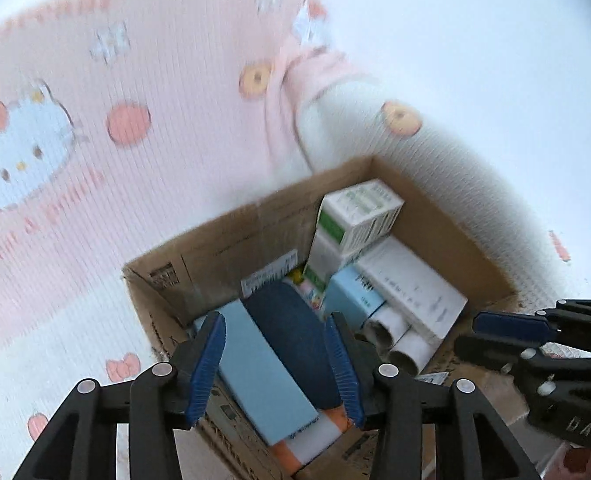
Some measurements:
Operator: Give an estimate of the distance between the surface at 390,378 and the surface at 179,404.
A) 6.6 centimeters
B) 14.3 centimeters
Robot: A
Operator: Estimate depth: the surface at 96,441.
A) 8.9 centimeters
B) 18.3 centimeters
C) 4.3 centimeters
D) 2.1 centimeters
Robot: C
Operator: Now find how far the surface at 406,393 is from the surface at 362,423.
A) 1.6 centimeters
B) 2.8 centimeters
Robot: A
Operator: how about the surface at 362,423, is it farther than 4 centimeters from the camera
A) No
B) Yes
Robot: B
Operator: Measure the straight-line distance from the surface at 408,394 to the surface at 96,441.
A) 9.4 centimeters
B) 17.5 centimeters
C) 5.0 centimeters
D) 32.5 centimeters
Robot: A
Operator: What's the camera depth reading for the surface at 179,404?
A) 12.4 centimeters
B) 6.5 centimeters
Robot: B
